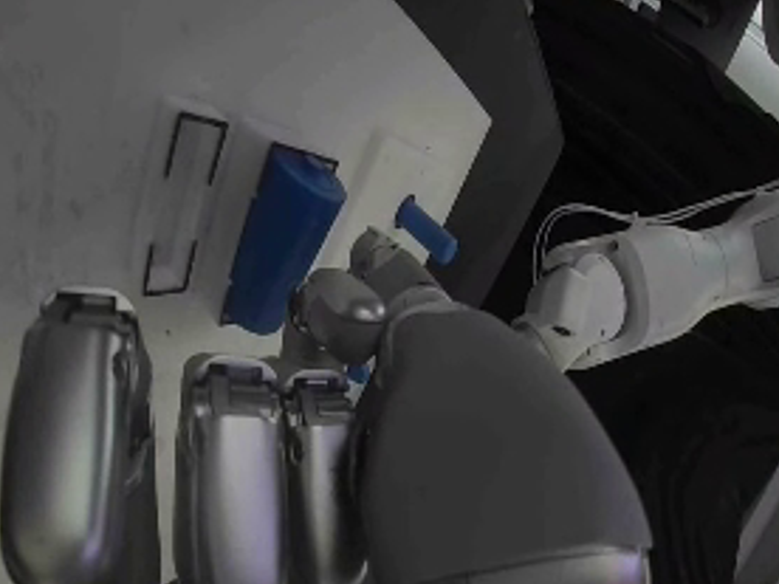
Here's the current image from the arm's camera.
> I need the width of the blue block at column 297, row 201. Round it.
3 centimeters
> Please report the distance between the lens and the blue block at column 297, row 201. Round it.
13 centimeters
